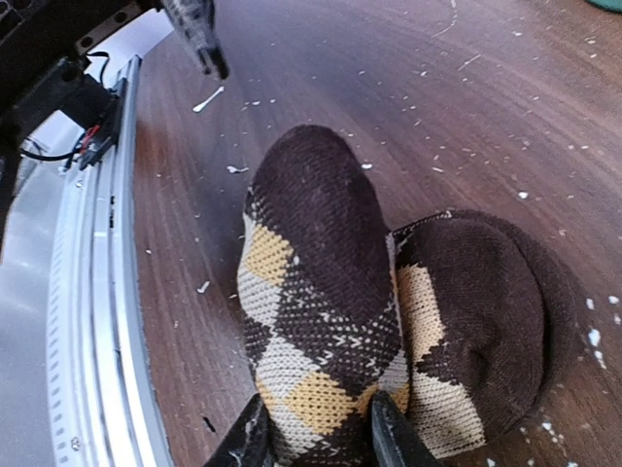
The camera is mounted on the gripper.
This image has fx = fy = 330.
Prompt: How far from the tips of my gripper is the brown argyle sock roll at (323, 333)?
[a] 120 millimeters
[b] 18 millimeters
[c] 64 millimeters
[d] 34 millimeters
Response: [d]

